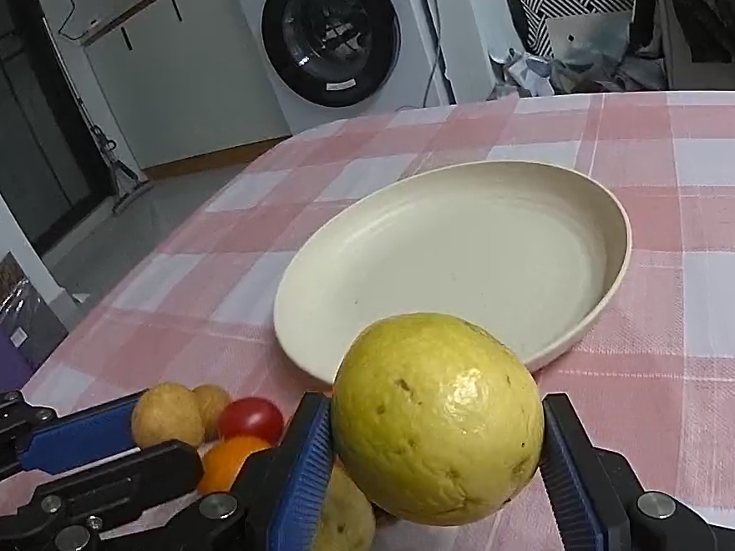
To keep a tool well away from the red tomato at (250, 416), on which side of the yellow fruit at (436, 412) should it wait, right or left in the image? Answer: Right.
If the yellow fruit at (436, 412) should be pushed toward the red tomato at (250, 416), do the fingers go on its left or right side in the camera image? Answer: Right.
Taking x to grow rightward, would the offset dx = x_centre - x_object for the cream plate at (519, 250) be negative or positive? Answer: Negative.
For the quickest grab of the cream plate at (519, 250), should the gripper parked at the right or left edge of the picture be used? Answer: Right.
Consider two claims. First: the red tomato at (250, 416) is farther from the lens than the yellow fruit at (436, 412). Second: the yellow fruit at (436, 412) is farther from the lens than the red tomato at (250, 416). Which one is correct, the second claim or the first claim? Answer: The first claim.
